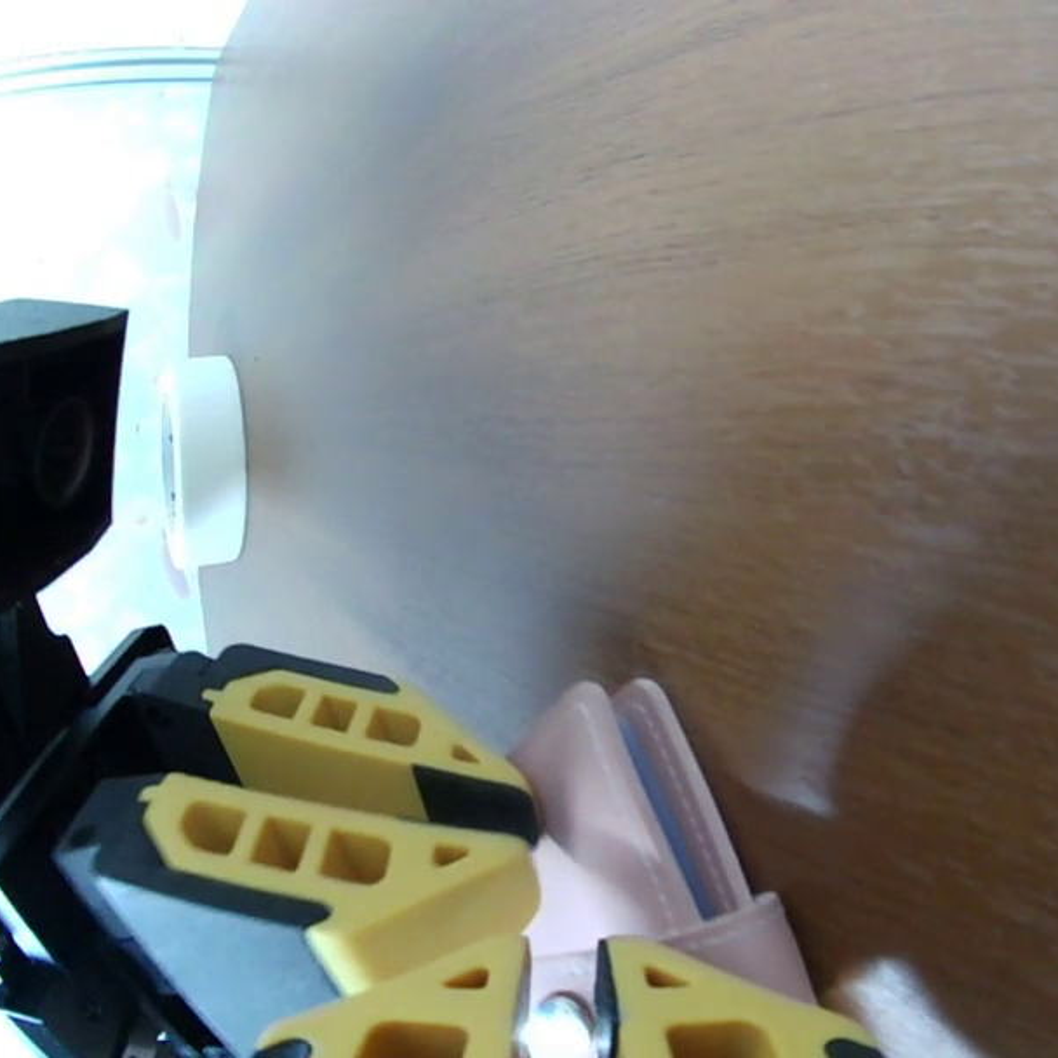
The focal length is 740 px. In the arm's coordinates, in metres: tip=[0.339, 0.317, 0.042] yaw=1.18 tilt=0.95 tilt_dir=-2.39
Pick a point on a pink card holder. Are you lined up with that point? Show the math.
Pink card holder: pixel (634, 857)
Going straight down, the gripper lands at: (695, 901)
Gap right in the image ≈ -0.009 m
Gap up in the image ≈ 0.006 m
Image right, in the arm's axes = (cos(yaw), sin(yaw)) = (cos(1.18), sin(1.18)) = (0.381, 0.925)
Image up, in the arm's axes = (-sin(yaw), cos(yaw)) = (-0.925, 0.381)
Move = gap right × image right + gap up × image up = -0.009 × (0.381, 0.925) + 0.006 × (-0.925, 0.381) = (-0.009, -0.006) m
Goal = tip + move = (0.339, 0.317) + (-0.009, -0.006) = (0.330, 0.311) m
Distance to move = √((-0.009)² + (-0.006)²) = 0.011 m
Lined up (within 0.02 m)? 0.011 < 0.02, so yes
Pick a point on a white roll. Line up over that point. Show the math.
White roll: pixel (202, 413)
Going straight down, the gripper lands at: (695, 901)
Gap right in the image ≈ -0.311 m
Gap up in the image ≈ 0.101 m
Image right, in the arm's axes = (cos(yaw), sin(yaw)) = (cos(1.18), sin(1.18)) = (0.381, 0.925)
Image up, in the arm's axes = (-sin(yaw), cos(yaw)) = (-0.925, 0.381)
Move = gap right × image right + gap up × image up = -0.311 × (0.381, 0.925) + 0.101 × (-0.925, 0.381) = (-0.212, -0.249) m
Goal = tip + move = (0.339, 0.317) + (-0.212, -0.249) = (0.127, 0.068) m
Distance to move = √((-0.212)² + (-0.249)²) = 0.327 m
Lined up before the move (within 0.02 m)? 0.327 ≥ 0.02, so no
